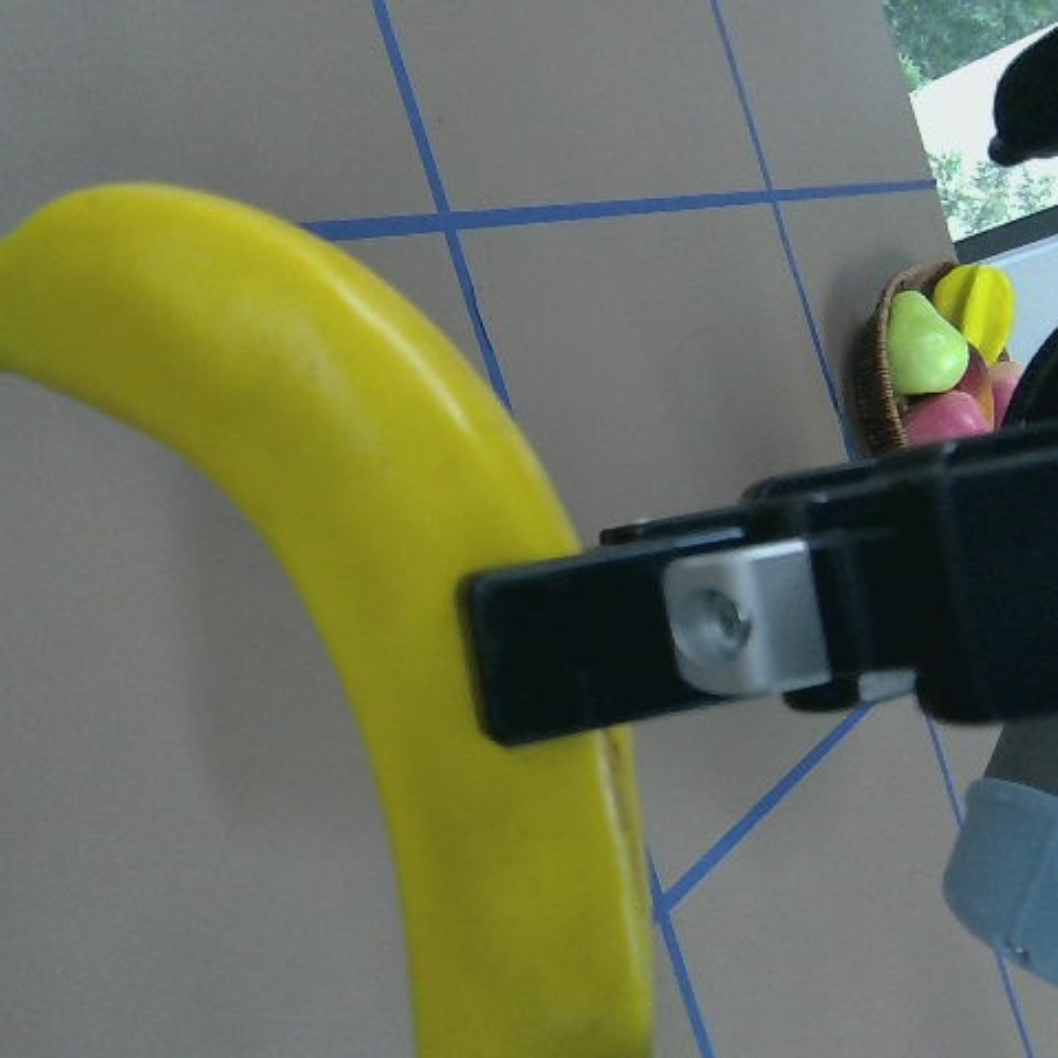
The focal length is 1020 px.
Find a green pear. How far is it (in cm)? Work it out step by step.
Pixel: (926, 351)
Endpoints: (929, 300), (929, 393)
Apparent size = 393 − 300 = 93 px
Actual size ≈ 7.7 cm
Depth = focal length × actual size ÷ apparent size = 1020 × 7.7 ÷ 93 = 84.5 cm
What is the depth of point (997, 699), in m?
0.106
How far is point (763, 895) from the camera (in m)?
0.648
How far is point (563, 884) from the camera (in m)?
0.131
